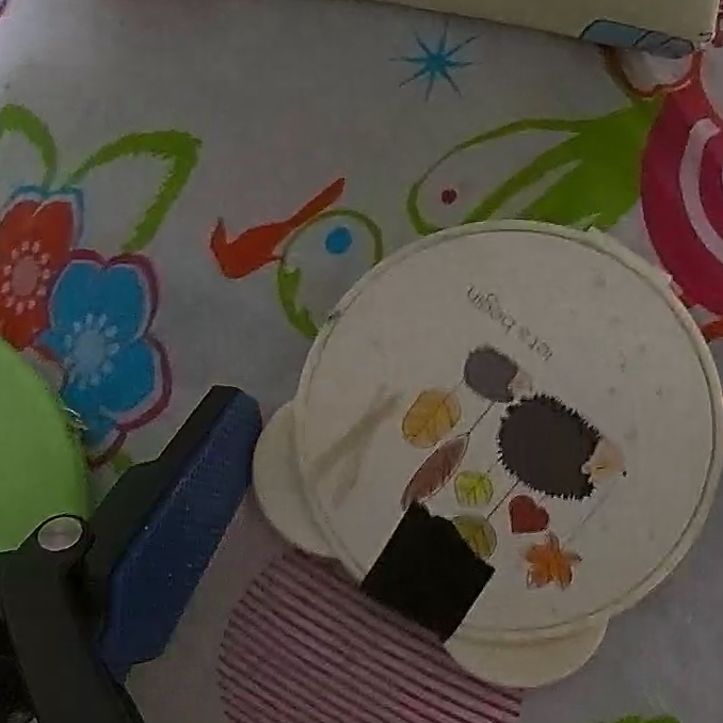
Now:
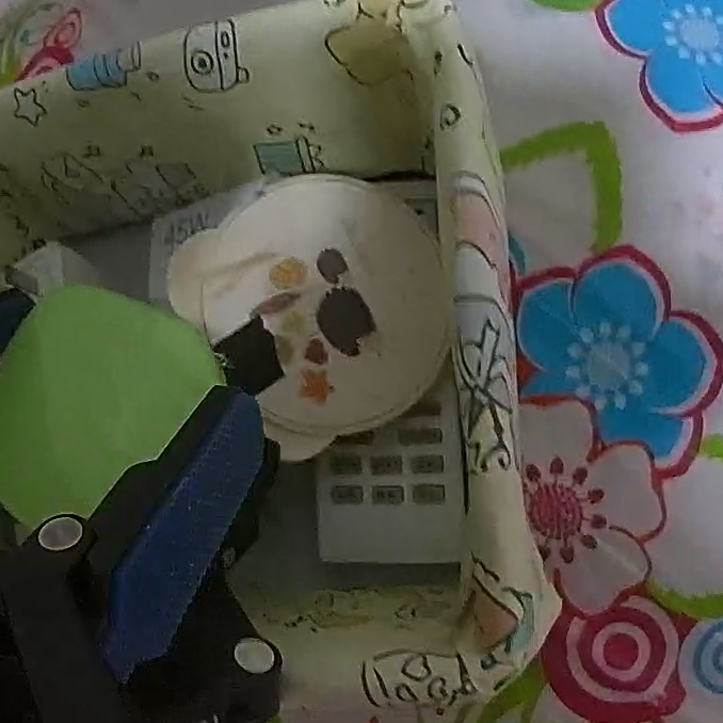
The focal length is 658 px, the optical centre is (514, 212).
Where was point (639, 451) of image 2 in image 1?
out of view
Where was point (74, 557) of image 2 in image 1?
on the gripper
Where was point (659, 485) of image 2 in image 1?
out of view
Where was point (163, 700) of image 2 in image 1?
on the gripper
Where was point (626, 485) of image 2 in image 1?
out of view
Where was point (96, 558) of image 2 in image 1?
on the gripper
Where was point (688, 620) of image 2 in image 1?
out of view
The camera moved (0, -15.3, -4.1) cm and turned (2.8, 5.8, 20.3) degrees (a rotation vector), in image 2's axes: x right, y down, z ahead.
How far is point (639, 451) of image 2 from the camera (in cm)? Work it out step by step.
In image 1: out of view, so can't triangulate
Depth by eye ≈ 20.0 cm
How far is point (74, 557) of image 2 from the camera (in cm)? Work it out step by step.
In image 1: it moves with the camera, so can't triangulate
Depth by eye ≈ 6.1 cm
